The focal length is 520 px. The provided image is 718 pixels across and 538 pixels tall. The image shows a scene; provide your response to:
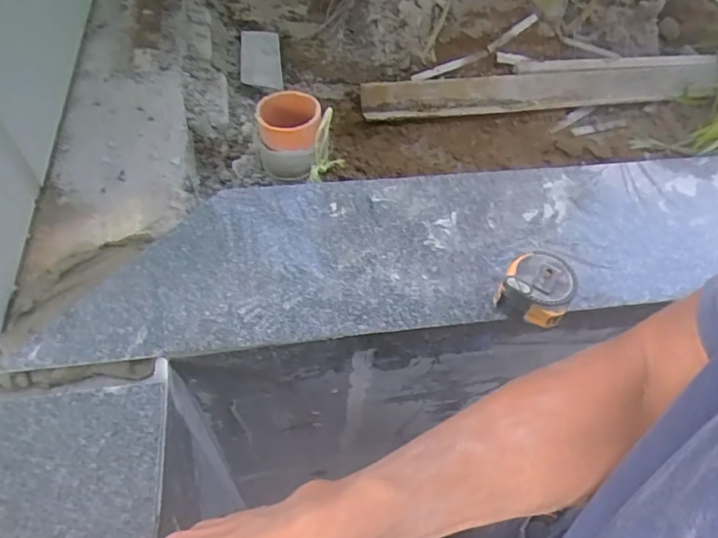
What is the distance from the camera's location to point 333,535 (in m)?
0.274

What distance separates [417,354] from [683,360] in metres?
0.321

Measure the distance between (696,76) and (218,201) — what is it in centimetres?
88.4

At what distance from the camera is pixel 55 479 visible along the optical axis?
42.2 centimetres

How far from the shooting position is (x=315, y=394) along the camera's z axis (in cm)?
61.9

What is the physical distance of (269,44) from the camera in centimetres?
99.2

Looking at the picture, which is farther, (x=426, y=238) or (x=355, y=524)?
(x=426, y=238)

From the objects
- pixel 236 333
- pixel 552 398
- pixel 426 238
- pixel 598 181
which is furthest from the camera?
pixel 598 181

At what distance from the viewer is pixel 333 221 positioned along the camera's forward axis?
60.0 centimetres

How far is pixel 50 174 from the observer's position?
0.658m

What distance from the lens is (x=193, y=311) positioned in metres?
0.521

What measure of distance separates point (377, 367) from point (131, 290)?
0.896 feet

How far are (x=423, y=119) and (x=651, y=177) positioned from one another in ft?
1.159

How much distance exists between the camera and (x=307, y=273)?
557 millimetres

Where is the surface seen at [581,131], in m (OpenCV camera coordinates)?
(0.386, -0.239, 0.906)

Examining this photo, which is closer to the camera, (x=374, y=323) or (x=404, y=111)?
(x=374, y=323)

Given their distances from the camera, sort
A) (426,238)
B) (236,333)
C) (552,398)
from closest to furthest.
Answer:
(552,398)
(236,333)
(426,238)

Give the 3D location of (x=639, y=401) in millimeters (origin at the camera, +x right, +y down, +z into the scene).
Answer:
(166, 78, 308)

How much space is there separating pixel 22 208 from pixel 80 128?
170 mm

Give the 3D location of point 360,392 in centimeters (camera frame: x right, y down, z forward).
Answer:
(0.1, 15.2, 63.9)

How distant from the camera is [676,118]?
927 mm

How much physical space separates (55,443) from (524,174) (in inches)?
22.95

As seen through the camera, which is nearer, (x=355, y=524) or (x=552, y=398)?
(x=355, y=524)
